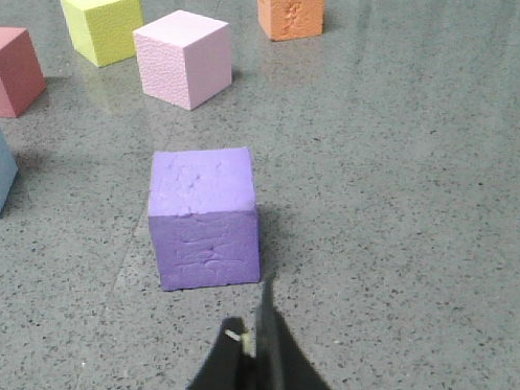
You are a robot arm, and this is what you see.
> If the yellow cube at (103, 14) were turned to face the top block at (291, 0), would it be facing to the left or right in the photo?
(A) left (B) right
(B)
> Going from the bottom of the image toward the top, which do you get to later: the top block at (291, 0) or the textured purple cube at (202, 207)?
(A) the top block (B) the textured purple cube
(A)
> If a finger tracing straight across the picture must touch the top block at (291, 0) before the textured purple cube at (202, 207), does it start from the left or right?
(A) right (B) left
(A)
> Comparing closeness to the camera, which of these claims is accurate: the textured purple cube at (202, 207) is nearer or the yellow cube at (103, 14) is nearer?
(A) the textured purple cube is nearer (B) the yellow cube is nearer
(A)
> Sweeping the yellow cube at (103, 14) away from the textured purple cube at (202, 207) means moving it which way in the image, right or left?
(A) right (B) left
(B)
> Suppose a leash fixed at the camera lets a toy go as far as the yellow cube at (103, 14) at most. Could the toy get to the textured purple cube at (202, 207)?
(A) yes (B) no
(A)
